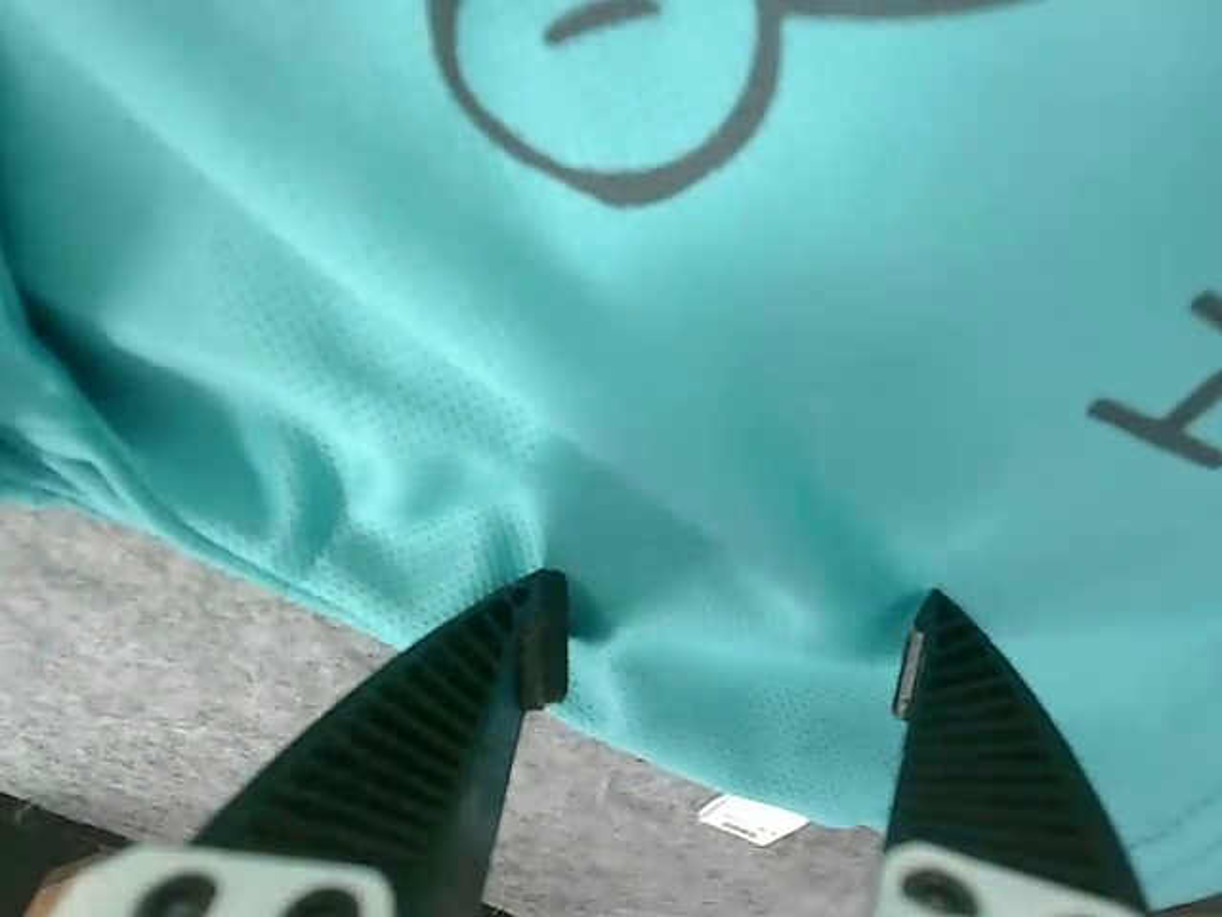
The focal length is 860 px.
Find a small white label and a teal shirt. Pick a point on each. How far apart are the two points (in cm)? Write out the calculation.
Small white label: at (757, 822), depth ≈ 18.6 cm
Teal shirt: at (774, 319), depth ≈ 9.0 cm
Offset in the image plane ≈ 9.4 cm
Depth offset = 18.6 − 9.0 = 9.6 cm
Distance = √(offset in the image plane² + depth offset²) = √(9.4² + 9.6²) = 13.4 cm
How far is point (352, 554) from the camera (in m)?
0.120
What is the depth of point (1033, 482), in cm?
10.2
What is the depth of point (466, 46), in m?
0.077
